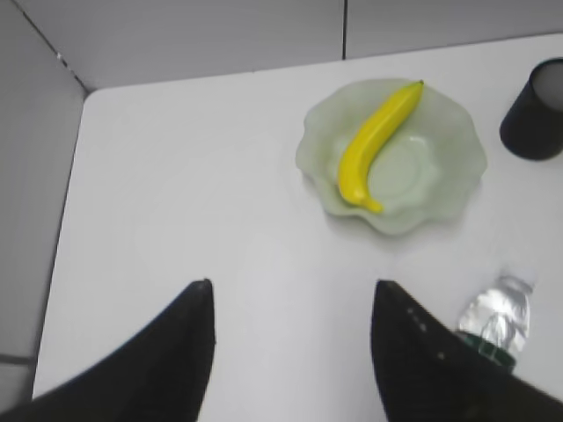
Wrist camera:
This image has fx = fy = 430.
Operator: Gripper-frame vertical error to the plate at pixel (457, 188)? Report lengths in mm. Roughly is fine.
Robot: Move the gripper 99 millimetres down.
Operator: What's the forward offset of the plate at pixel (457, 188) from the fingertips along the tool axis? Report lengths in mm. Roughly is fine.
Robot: Still 365 millimetres.
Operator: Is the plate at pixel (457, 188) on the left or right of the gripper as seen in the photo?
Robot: Pretty sure it's right.
